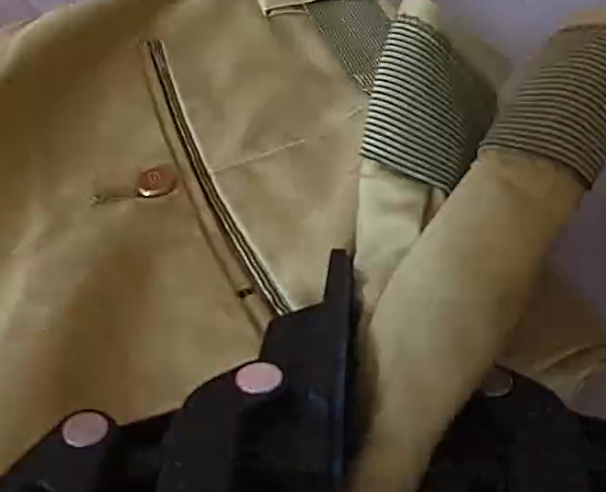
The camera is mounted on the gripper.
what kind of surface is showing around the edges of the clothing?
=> it's a plain, pale purplish-grey surface.
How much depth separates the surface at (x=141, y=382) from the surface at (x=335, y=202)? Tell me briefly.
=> by 0.032 m
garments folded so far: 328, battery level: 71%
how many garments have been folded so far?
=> 328 garments have been folded so far.
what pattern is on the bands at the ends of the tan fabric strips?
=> thin dark and light stripes
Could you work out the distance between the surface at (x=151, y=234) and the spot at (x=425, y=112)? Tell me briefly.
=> About 0.079 m.
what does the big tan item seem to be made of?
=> woven fabric, maybe cotton
